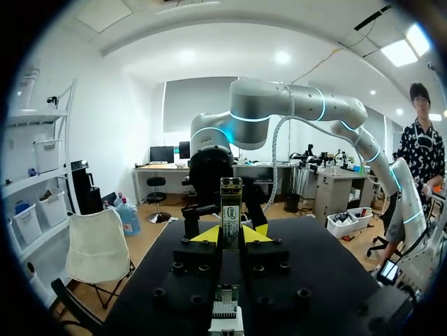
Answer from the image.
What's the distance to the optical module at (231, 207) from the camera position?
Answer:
11.1 cm
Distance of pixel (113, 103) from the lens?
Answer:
161.6 cm
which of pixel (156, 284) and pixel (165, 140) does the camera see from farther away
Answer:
Pixel (165, 140)
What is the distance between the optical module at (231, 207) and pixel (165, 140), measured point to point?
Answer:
324.3 cm
